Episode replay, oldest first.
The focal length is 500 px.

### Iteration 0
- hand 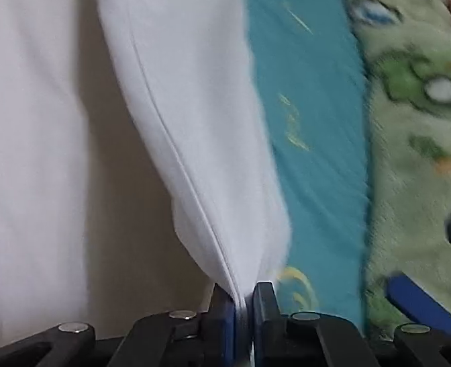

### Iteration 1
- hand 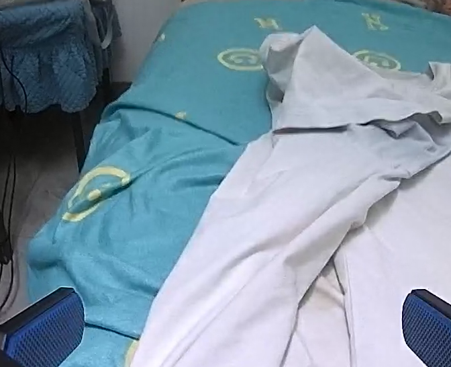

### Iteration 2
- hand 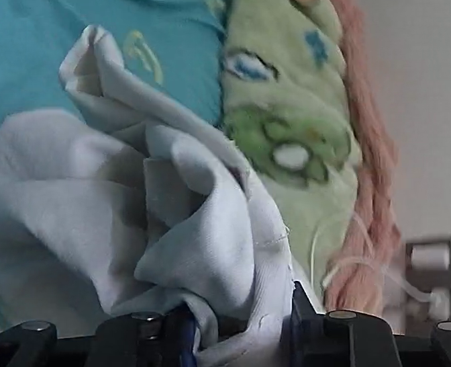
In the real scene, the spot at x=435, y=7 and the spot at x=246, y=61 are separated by 63.0 cm, point to point.
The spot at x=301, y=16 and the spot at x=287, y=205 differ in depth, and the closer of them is the spot at x=287, y=205.
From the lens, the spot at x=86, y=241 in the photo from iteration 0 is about 22.6 cm away.
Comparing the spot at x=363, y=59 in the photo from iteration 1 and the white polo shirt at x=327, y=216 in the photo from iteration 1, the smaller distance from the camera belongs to the white polo shirt at x=327, y=216 in the photo from iteration 1.
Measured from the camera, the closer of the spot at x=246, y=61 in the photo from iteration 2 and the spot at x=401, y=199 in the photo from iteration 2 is the spot at x=246, y=61 in the photo from iteration 2.
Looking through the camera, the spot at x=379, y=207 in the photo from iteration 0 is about 54.0 cm away.
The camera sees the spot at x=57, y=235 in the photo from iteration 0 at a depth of 21.5 cm.
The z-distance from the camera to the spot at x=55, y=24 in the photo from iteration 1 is 90.3 cm.
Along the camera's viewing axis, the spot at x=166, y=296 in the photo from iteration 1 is 31.1 cm out.
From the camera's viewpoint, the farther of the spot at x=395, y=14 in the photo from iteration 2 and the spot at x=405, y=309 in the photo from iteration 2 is the spot at x=395, y=14 in the photo from iteration 2.
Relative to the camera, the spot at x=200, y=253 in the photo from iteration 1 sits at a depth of 34.5 cm.
